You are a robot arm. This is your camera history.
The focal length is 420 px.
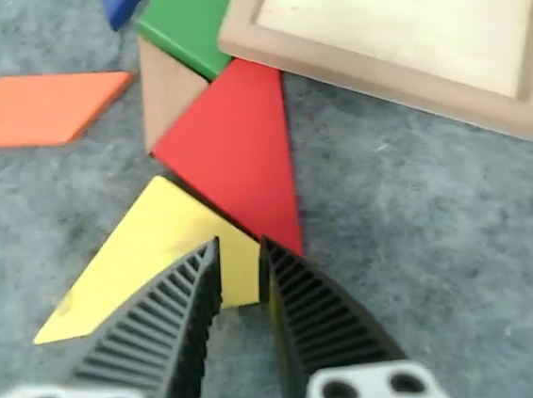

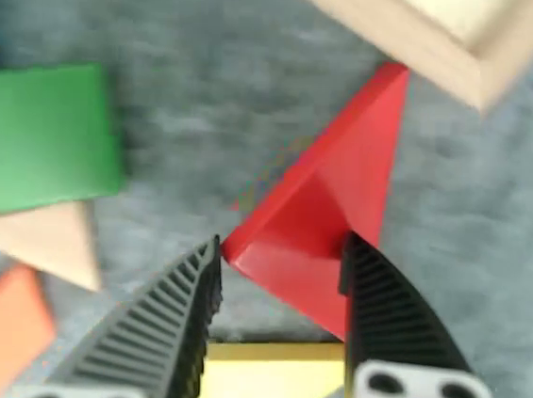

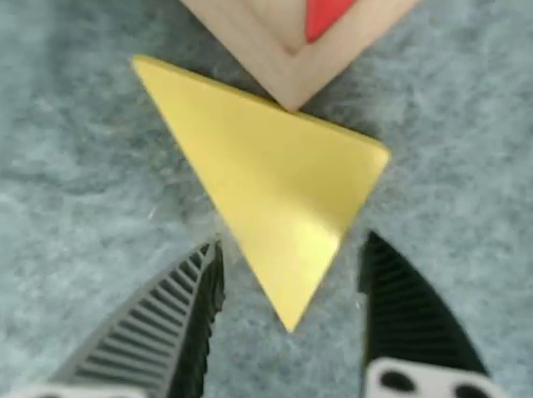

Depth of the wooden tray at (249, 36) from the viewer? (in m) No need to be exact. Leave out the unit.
0.10
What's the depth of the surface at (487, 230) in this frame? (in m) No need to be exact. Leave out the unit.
0.14
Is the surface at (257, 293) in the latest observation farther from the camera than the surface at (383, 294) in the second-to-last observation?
Yes.
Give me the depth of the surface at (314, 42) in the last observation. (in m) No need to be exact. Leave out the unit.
0.10
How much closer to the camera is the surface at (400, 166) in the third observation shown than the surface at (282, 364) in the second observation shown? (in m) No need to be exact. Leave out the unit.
0.03
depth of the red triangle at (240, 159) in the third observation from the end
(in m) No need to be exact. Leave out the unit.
0.16
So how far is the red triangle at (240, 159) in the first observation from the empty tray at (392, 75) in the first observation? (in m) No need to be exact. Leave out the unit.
0.06
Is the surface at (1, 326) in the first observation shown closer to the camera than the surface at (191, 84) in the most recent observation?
No.
